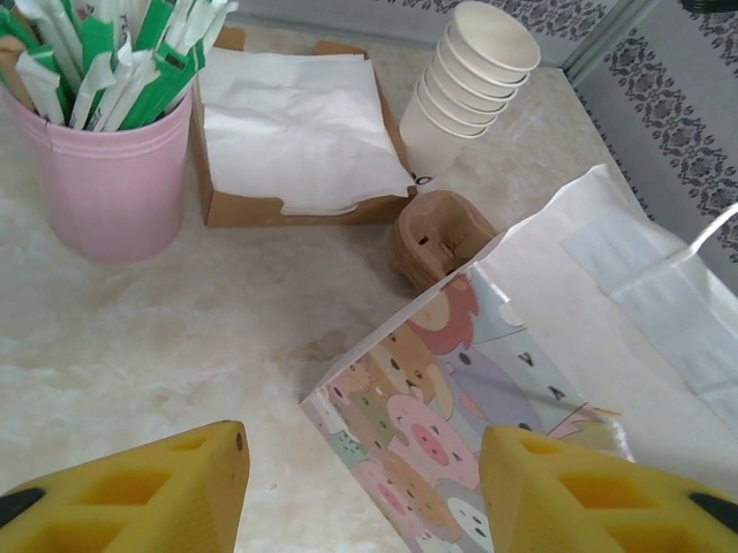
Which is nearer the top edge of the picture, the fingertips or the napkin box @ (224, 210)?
the napkin box @ (224, 210)

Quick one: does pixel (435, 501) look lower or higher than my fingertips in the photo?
lower

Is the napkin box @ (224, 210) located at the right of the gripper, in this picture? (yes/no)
no

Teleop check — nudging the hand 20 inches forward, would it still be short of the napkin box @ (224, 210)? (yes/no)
no

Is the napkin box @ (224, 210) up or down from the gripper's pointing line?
down

